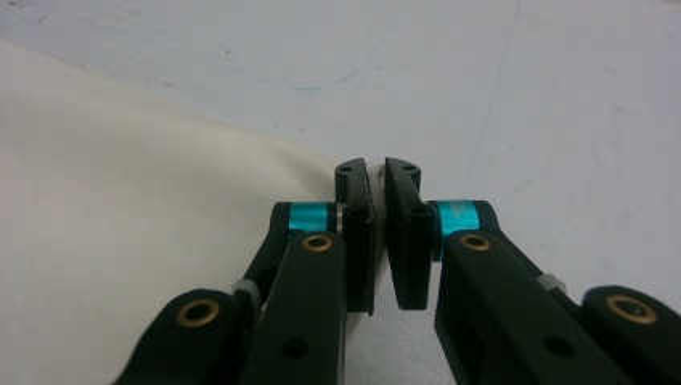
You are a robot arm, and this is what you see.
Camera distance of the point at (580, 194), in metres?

0.150

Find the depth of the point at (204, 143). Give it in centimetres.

16.1

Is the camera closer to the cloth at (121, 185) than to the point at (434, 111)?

Yes.

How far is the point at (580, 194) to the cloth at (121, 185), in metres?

0.197

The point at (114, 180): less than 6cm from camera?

No.

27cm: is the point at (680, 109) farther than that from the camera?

No.

